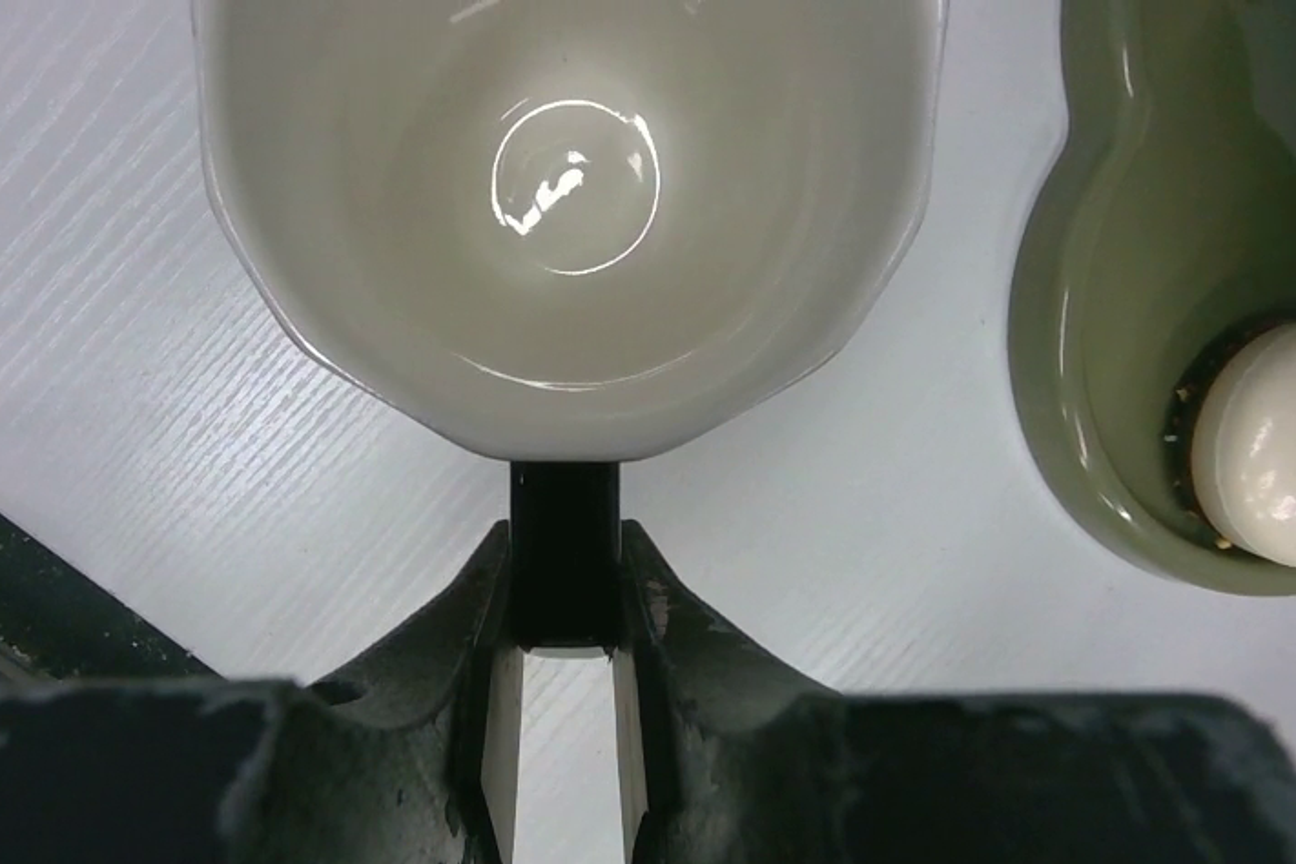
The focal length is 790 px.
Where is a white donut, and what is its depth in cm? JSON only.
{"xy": [1267, 429], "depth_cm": 20.4}
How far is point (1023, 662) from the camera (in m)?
0.24
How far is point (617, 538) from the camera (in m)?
0.13
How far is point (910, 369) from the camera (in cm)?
22.5
